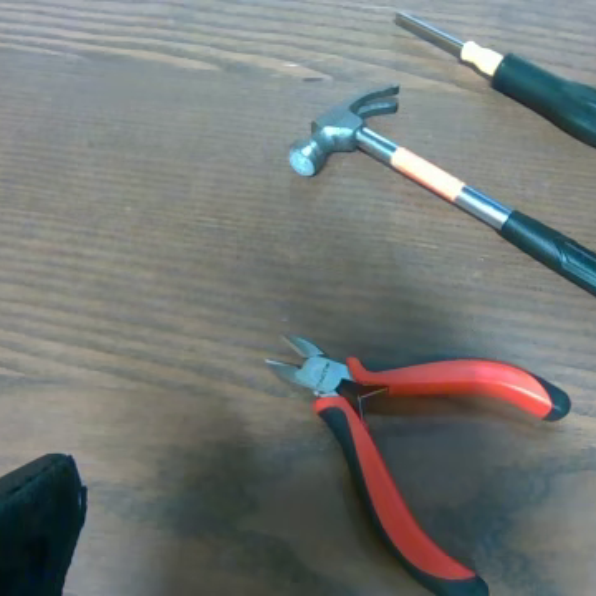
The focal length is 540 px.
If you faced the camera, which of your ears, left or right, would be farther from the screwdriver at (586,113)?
right
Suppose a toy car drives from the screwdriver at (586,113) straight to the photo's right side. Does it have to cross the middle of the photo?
no
